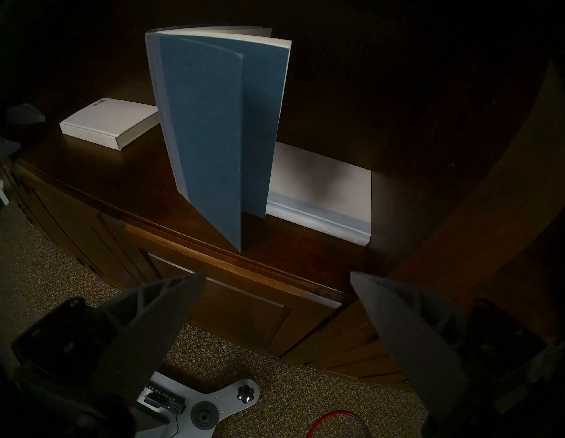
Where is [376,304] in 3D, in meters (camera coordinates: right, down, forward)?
(0.043, 0.039, 0.091)

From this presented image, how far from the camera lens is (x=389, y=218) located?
27.5cm

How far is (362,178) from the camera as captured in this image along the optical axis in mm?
428

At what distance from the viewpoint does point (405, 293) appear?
0.272 ft

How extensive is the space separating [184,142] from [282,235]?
188 mm

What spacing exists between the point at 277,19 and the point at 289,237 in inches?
14.08

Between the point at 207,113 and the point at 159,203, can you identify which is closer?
the point at 207,113

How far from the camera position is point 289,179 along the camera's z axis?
392 millimetres

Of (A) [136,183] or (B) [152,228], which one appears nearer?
(B) [152,228]

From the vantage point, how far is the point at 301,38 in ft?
1.041

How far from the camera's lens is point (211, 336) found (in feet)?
2.903

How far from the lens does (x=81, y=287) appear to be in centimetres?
90.6

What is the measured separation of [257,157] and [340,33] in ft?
0.823

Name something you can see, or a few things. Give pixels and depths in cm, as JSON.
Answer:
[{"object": "white book", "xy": [321, 187], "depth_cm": 39.2}]

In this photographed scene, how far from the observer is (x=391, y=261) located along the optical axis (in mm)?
206

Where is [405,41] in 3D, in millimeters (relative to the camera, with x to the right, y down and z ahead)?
(193, -268, 270)

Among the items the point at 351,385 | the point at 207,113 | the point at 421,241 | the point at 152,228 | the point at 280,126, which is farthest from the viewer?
the point at 351,385

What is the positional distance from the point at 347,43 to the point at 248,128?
0.235 m
